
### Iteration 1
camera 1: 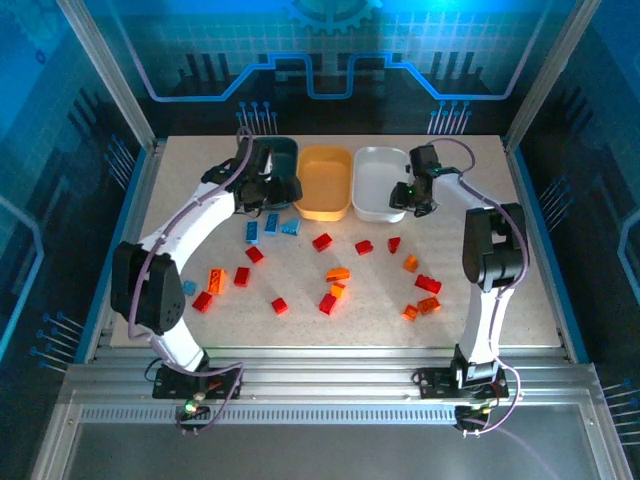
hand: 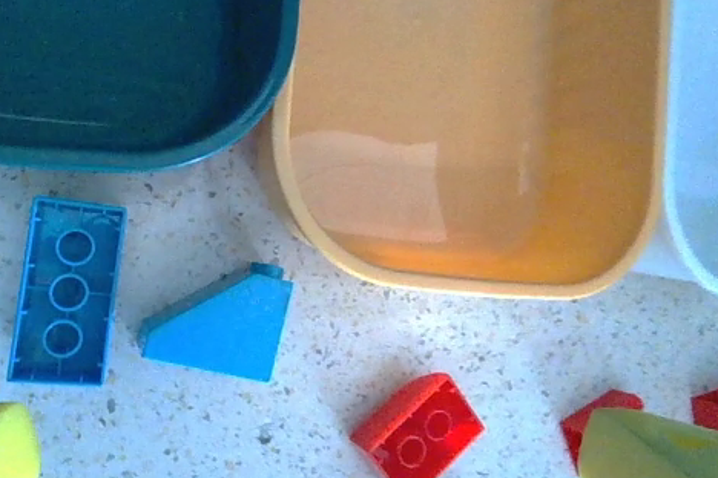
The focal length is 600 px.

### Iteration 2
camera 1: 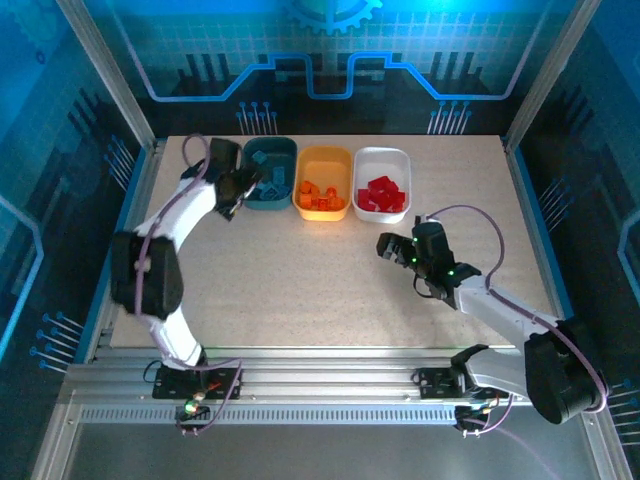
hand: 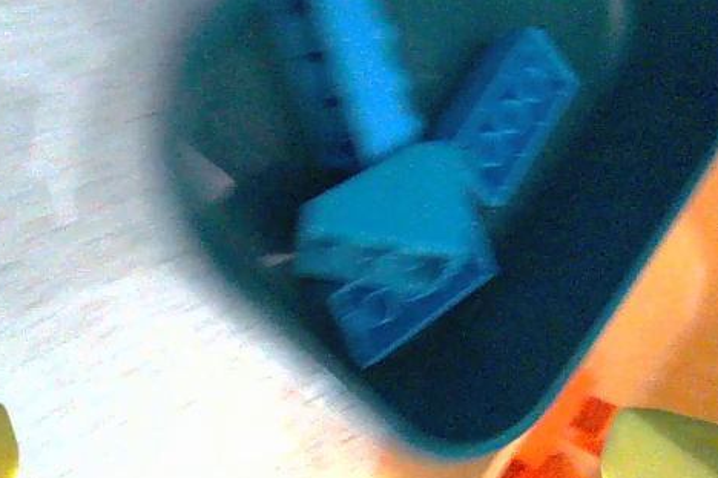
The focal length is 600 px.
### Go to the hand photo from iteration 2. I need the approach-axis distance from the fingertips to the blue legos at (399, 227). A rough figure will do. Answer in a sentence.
It's 9cm.

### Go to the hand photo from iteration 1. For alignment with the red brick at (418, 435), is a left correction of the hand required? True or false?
False

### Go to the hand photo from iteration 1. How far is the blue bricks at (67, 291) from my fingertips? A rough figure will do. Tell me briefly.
14cm away.

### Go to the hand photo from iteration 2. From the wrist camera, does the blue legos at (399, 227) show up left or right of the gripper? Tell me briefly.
Should be right.

